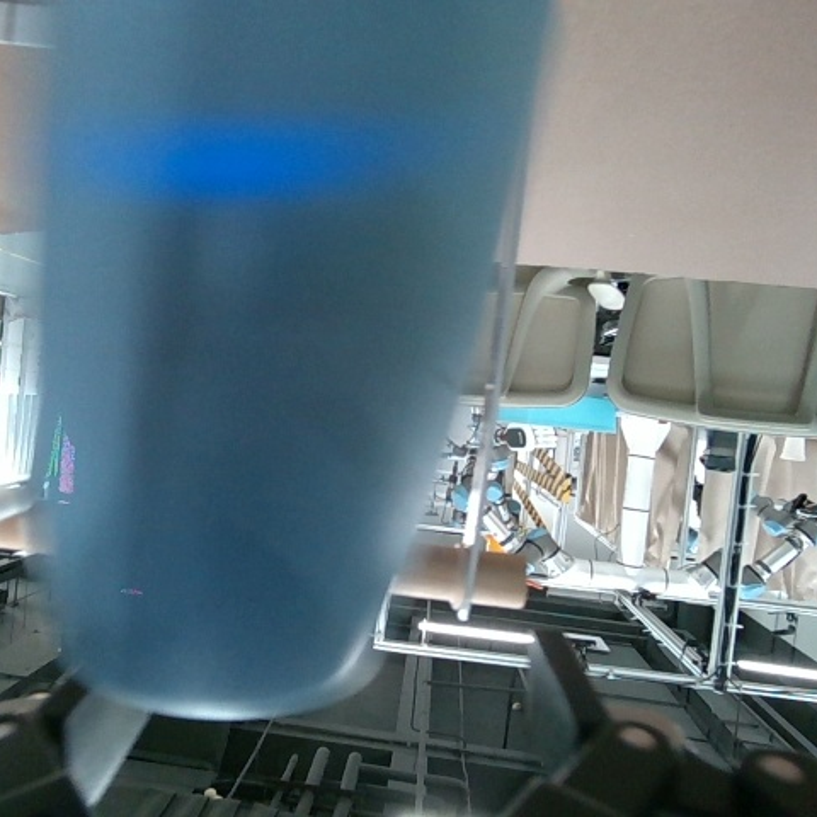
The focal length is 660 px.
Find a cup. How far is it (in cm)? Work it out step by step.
Location: (276, 375)
Opposite edges: (44, 343), (466, 363)
Span in the image = √((466 − 44)² + (363 − 343)²) = 422 px
Real span ≈ 6.1 cm
Distance = focal length × real span ÷ span in the image = 660 × 6.1 ÷ 422 = 9.5 cm
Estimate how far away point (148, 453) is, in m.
0.089
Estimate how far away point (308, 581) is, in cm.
9.8
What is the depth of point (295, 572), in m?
0.098
